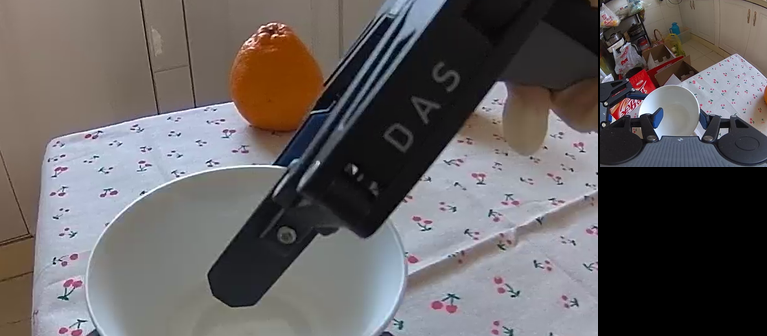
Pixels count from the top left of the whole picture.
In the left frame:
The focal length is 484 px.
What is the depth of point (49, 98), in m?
0.949
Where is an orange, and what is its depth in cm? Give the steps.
Position in the image: (275, 77)
Edge pixels: (239, 114), (309, 49)
Span in the image = sqrt((309 - 239)**2 + (114 - 49)**2) = 96 px
Actual span ~ 8.1 cm
Depth = focal length * actual span / span in the image = 484 * 8.1 / 96 = 40.8 cm
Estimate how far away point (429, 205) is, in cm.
31.9
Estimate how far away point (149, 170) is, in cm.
38.0
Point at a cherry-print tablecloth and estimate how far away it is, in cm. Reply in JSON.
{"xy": [496, 234], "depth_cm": 28.5}
